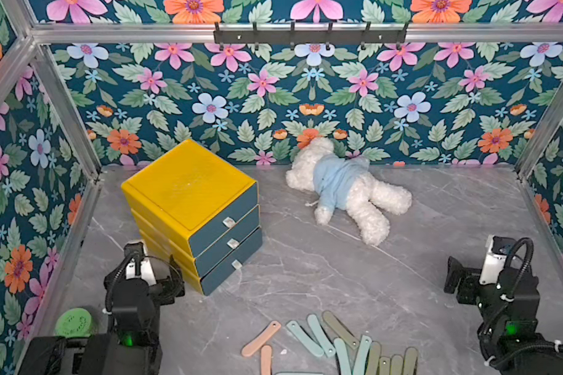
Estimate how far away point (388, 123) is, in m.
1.157
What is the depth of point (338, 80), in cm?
105.5
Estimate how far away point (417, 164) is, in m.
1.250
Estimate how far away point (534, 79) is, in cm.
106.0
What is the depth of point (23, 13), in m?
0.901
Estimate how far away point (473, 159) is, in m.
1.253
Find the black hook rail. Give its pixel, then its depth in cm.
(255, 36), 93.6 cm
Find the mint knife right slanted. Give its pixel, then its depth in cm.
(363, 353), 89.6 cm
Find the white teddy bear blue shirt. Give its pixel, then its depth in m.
(337, 182), 1.073 m
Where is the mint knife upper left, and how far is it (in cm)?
(301, 336), 92.2 cm
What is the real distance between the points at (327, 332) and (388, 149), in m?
0.544
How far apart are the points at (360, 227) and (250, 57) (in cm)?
46.3
